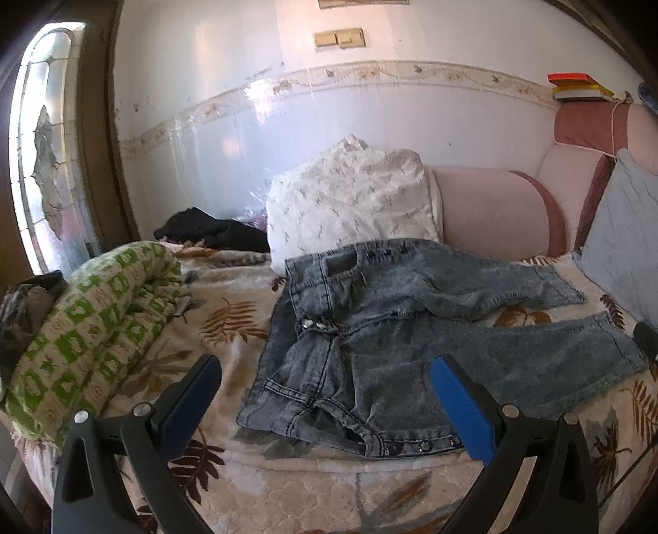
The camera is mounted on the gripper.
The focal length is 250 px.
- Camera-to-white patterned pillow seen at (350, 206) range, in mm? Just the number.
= 497
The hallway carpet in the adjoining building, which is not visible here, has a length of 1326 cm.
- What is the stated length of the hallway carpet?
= The hallway carpet is stated to be 1326 cm long.
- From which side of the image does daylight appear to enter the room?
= The left side
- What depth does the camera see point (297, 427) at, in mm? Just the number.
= 217
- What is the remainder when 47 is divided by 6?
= Five
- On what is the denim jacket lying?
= A leaf-patterned bed cover
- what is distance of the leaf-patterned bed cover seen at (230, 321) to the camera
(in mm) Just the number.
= 431
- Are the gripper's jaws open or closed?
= Open
